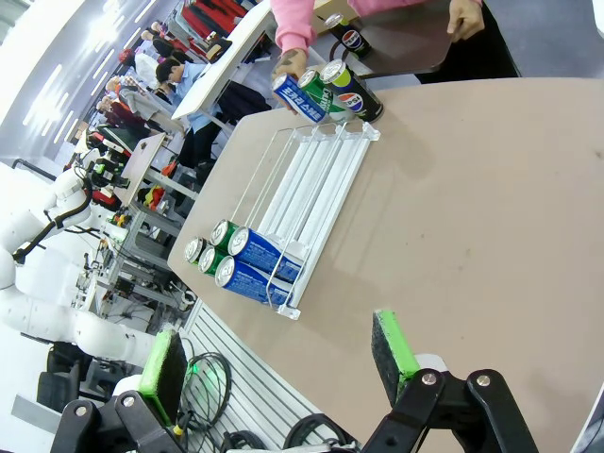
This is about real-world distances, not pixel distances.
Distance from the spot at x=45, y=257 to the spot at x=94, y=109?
9.8 ft

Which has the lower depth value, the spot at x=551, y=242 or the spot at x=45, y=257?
The spot at x=551, y=242

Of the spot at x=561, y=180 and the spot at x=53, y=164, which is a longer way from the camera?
The spot at x=53, y=164

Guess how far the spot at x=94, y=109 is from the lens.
13.4 ft

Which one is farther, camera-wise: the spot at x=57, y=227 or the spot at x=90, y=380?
The spot at x=90, y=380

